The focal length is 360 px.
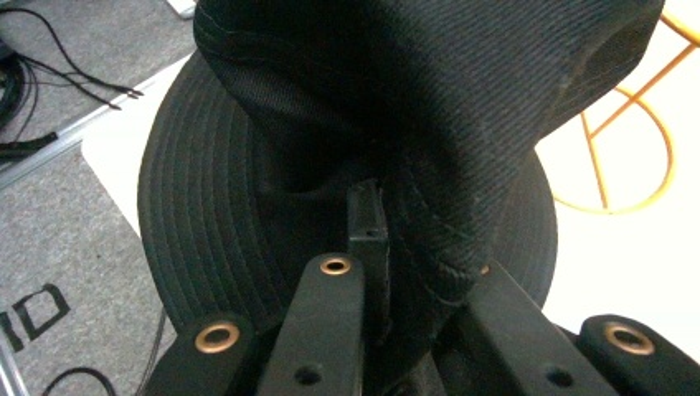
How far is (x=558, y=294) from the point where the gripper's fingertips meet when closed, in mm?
257

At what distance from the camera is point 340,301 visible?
67 millimetres

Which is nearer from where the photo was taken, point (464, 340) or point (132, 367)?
point (464, 340)

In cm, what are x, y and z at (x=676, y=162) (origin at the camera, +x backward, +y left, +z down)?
(-33.9, -31.1, -3.4)

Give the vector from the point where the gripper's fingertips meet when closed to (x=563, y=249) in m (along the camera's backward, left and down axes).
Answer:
(-0.197, -0.176, 0.037)

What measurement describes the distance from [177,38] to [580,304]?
1385 mm

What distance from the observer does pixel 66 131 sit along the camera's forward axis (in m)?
1.103

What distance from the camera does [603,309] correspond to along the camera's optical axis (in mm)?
291

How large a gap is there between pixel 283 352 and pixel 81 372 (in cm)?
110.5

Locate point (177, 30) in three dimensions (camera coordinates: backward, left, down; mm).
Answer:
(-1247, 605, -589)

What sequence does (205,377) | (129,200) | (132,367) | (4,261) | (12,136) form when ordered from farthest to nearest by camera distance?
1. (12,136)
2. (4,261)
3. (132,367)
4. (129,200)
5. (205,377)

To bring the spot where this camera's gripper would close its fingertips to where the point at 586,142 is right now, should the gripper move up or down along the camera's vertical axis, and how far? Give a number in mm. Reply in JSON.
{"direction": "up", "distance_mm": 62}

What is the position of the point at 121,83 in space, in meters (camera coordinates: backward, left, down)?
(-1.167, 0.751, -0.378)

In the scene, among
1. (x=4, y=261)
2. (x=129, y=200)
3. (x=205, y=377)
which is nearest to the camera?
(x=205, y=377)

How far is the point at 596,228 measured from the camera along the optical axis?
1.038 ft

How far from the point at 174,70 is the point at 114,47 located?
0.252 meters

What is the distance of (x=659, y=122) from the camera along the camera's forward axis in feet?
1.167

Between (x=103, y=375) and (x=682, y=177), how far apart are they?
114.1 centimetres

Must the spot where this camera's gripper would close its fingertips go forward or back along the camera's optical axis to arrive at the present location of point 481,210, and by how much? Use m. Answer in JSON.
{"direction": "back", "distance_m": 0.054}

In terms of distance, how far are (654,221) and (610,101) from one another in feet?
0.428

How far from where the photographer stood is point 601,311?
291 millimetres

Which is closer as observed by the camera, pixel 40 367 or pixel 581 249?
pixel 581 249

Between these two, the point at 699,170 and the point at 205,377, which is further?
the point at 699,170

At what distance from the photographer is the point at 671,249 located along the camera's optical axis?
12.14 inches

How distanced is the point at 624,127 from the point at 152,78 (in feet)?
4.185

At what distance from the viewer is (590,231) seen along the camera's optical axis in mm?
316

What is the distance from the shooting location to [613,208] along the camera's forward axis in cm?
32.3
